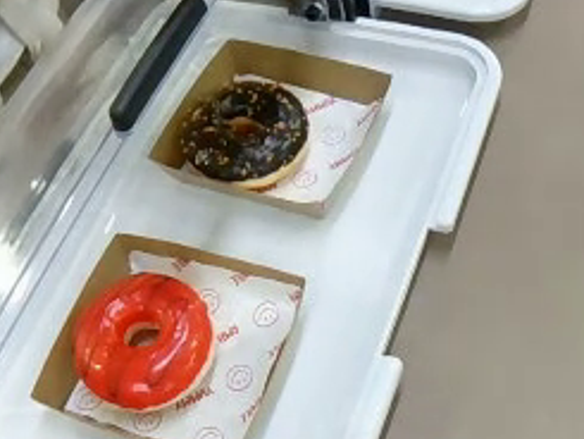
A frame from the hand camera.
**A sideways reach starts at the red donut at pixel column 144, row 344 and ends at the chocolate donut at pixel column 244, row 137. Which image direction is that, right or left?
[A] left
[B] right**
[B]

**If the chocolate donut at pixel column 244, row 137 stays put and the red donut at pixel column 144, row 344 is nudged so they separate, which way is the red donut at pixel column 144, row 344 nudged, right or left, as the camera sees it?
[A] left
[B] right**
[A]

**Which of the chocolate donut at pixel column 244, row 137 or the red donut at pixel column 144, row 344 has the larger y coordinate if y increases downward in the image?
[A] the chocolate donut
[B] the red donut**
[B]

